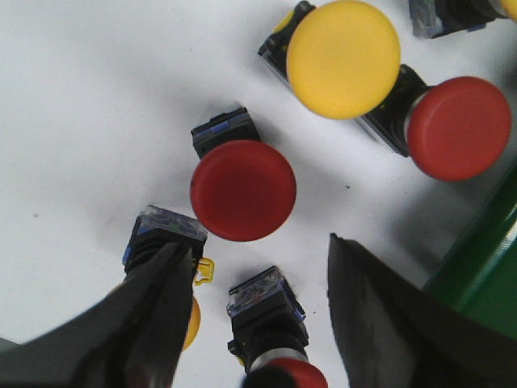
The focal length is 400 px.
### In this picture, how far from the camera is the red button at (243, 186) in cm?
14.1 cm.

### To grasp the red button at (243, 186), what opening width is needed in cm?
3.8 cm.

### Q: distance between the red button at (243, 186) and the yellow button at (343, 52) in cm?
5.6 cm.

